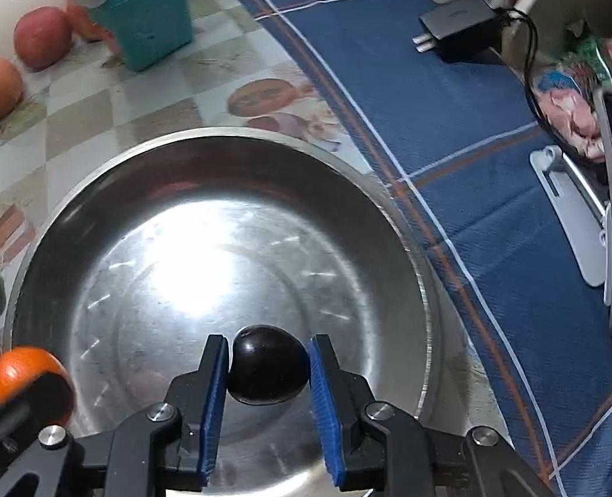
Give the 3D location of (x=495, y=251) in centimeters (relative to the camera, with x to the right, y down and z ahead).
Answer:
(12.1, 0.1, 20.5)

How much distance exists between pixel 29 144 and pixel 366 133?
28.4 cm

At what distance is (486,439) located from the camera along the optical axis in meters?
0.068

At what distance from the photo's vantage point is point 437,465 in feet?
0.219

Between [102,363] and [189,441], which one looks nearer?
[189,441]

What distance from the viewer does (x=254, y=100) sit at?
0.247m

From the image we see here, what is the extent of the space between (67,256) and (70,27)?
0.291m

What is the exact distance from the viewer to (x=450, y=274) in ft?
0.652

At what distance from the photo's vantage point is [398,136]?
9.32 inches

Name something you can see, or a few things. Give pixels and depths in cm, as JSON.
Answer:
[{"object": "blue cloth", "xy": [440, 134], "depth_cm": 23.9}, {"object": "dark round fruit", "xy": [267, 373], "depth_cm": 10.7}]

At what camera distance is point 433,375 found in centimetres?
14.6

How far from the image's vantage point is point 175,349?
18.0cm

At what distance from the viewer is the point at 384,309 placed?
18.0cm

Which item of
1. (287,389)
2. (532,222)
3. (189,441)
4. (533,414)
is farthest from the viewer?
(532,222)

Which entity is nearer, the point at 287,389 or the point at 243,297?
the point at 287,389

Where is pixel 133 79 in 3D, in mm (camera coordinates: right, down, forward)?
(-147, -151, 262)

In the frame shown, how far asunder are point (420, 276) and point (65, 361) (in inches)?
7.98

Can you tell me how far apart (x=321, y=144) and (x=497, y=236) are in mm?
131
